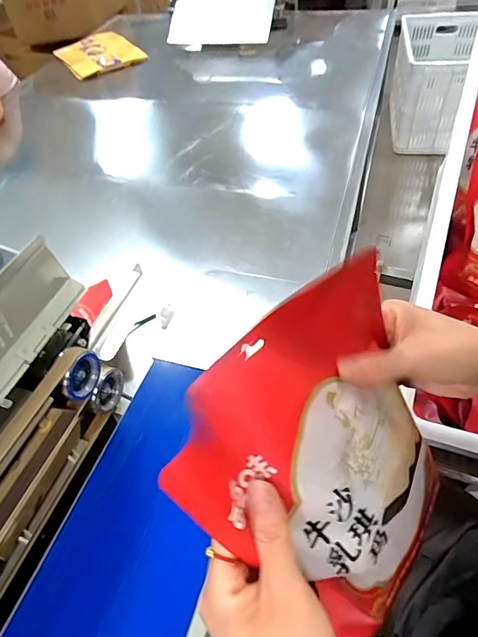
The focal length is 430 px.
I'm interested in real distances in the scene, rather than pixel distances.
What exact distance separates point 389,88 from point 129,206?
1.789 metres

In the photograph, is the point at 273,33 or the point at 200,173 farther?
the point at 273,33

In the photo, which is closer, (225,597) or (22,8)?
(225,597)

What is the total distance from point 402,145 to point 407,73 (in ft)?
1.042

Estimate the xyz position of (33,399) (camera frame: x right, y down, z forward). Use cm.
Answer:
(-17.7, 7.0, 37.2)

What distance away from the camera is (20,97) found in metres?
1.379

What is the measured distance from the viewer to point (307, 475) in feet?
0.853

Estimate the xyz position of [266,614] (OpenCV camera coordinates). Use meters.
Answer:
(0.014, 0.157, 0.229)

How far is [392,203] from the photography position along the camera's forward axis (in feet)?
5.981

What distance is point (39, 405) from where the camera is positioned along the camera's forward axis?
36.9 cm

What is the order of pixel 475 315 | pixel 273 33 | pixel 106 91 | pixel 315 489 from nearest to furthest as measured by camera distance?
pixel 315 489 < pixel 475 315 < pixel 106 91 < pixel 273 33

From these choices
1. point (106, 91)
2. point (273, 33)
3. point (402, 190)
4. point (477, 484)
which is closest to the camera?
point (477, 484)

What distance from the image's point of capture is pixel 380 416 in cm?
30.6

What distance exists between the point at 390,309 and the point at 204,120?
1.057 m

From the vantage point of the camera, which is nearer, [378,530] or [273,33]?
[378,530]

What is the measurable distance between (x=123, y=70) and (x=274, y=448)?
1.579 meters

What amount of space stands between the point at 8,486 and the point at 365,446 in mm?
280

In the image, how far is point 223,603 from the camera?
23.3cm

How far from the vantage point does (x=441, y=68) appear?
1.756 meters

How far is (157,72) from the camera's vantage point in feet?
5.043

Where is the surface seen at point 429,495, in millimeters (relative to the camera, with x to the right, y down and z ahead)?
(152, 141, 346)

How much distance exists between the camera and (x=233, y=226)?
2.835ft

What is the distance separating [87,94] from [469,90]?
1.214 metres
